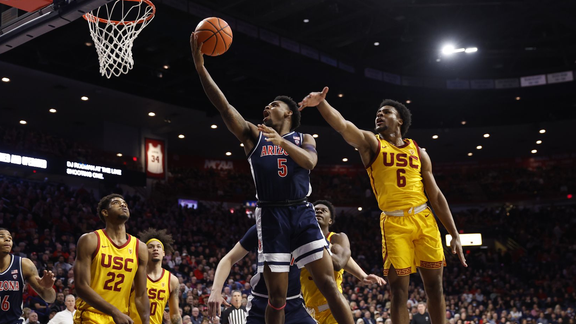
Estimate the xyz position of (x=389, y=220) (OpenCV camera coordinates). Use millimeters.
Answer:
(991, 564, 6066)

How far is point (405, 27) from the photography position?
933 inches

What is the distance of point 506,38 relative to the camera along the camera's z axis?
2595cm

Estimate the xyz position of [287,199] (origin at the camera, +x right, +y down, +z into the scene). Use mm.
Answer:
(-3, 307, 5166)

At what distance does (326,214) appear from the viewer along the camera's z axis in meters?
6.86

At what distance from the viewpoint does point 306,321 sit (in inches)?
234

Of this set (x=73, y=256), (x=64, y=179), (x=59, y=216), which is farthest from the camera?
(x=64, y=179)

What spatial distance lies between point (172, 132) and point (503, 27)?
1580 centimetres

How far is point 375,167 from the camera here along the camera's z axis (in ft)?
20.4

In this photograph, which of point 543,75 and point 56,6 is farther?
point 543,75

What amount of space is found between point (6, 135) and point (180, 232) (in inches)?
292

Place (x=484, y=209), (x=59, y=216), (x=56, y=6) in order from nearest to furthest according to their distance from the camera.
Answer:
(x=56, y=6) < (x=59, y=216) < (x=484, y=209)

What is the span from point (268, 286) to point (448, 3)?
19071mm

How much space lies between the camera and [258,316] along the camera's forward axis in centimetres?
594

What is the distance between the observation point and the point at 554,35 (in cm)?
2420

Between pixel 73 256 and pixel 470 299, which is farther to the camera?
pixel 470 299

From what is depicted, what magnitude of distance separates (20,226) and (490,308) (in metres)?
15.9

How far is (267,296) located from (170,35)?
15.4 metres

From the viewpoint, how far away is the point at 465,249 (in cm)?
3108

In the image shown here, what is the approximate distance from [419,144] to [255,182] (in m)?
29.1

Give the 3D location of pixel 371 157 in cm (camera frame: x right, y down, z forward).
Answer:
(83, -4, 620)

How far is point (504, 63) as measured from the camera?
28.5 m

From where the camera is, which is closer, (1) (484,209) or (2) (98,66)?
(2) (98,66)
